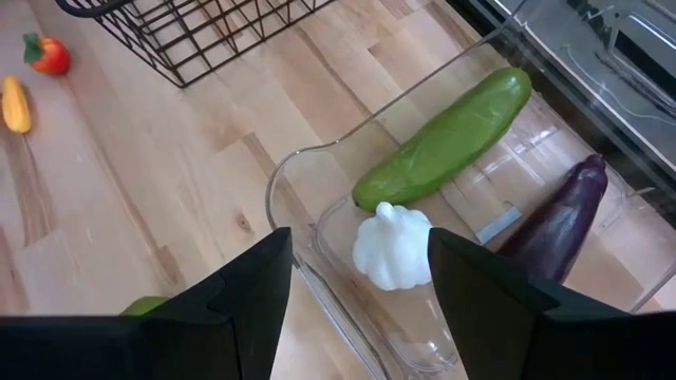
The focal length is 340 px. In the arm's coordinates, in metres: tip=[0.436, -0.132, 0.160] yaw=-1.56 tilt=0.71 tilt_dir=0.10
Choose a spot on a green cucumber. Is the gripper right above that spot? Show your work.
Green cucumber: at (463, 131)
Going straight down, the gripper lands at: (367, 286)
Offset right in the image: about 0.070 m
Offset up in the image: about 0.102 m
Image right, in the arm's axes = (cos(yaw), sin(yaw)) = (cos(-1.56), sin(-1.56)) = (0.011, -1.000)
Image up, in the arm's axes = (-sin(yaw), cos(yaw)) = (1.000, 0.011)
Move = offset right * image right + offset up * image up = 0.070 * (0.011, -1.000) + 0.102 * (1.000, 0.011) = (0.103, -0.069) m
New position = tip + move = (0.436, -0.132) + (0.103, -0.069) = (0.539, -0.201) m
Distance to move = sqrt(0.103^2 + (-0.069)^2) = 0.124 m
Lined up (within 0.02 m)? 0.124 >= 0.02, so no
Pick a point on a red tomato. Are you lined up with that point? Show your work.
Red tomato: at (45, 56)
Going straight down, the gripper lands at: (367, 286)
Offset right in the image: about -0.283 m
Offset up in the image: about 0.195 m
Image right, in the arm's axes = (cos(yaw), sin(yaw)) = (cos(-1.56), sin(-1.56)) = (0.011, -1.000)
Image up, in the arm's axes = (-sin(yaw), cos(yaw)) = (1.000, 0.011)
Move = offset right * image right + offset up * image up = -0.283 * (0.011, -1.000) + 0.195 * (1.000, 0.011) = (0.192, 0.285) m
New position = tip + move = (0.436, -0.132) + (0.192, 0.285) = (0.628, 0.153) m
Distance to move = sqrt(0.192^2 + 0.285^2) = 0.344 m
Lined up (within 0.02 m)? 0.344 >= 0.02, so no
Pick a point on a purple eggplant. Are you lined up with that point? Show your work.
Purple eggplant: at (543, 246)
Going straight down, the gripper lands at: (367, 286)
Offset right in the image: about 0.116 m
Offset up in the image: about 0.022 m
Image right, in the arm's axes = (cos(yaw), sin(yaw)) = (cos(-1.56), sin(-1.56)) = (0.011, -1.000)
Image up, in the arm's axes = (-sin(yaw), cos(yaw)) = (1.000, 0.011)
Move = offset right * image right + offset up * image up = 0.116 * (0.011, -1.000) + 0.022 * (1.000, 0.011) = (0.023, -0.116) m
New position = tip + move = (0.436, -0.132) + (0.023, -0.116) = (0.459, -0.248) m
Distance to move = sqrt(0.023^2 + (-0.116)^2) = 0.118 m
Lined up (within 0.02 m)? 0.118 >= 0.02, so no
